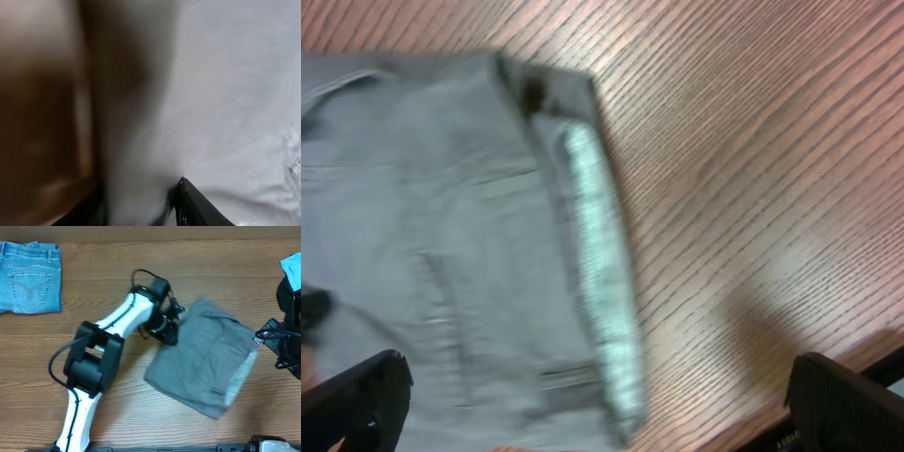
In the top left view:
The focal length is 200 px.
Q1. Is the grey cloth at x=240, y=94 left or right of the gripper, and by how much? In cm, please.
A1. Should be 5.7 centimeters to the right.

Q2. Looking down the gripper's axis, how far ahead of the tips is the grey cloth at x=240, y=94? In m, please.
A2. 0.045 meters.

